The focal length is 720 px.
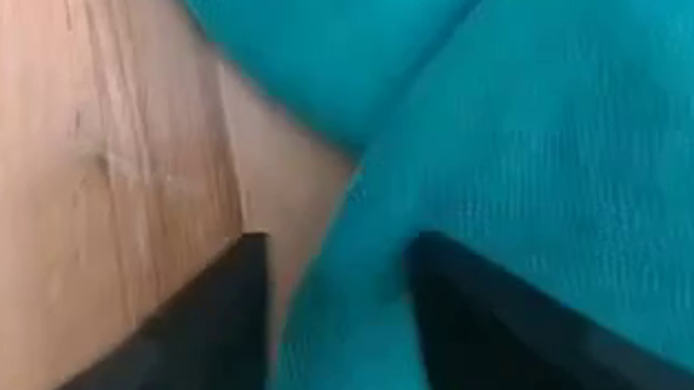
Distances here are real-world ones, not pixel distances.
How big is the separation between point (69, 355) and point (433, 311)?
6.0cm

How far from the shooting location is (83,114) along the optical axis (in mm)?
115

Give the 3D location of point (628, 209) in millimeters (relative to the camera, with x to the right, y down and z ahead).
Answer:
(41, 2, 110)

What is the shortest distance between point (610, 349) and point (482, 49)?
55 millimetres

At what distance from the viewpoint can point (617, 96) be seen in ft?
0.360

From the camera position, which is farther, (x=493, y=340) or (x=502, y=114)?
(x=502, y=114)

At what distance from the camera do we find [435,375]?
97 mm

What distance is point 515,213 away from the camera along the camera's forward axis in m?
0.110

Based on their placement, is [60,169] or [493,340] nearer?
[493,340]

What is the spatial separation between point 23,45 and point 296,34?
0.046 m

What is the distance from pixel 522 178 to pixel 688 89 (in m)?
0.027

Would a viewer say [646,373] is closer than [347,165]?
Yes

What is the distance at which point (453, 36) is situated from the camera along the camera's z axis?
115 mm

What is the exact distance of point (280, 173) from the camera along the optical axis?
0.123m

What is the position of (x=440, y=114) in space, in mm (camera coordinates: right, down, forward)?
(14, -12, 110)

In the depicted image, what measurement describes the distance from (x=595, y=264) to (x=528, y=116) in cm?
2.4

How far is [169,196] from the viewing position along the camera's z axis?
4.66 inches

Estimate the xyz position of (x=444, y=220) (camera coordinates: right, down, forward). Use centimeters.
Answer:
(1.4, 0.4, 10.9)

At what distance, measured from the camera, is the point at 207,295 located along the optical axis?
81 millimetres

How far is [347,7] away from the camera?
0.372 feet
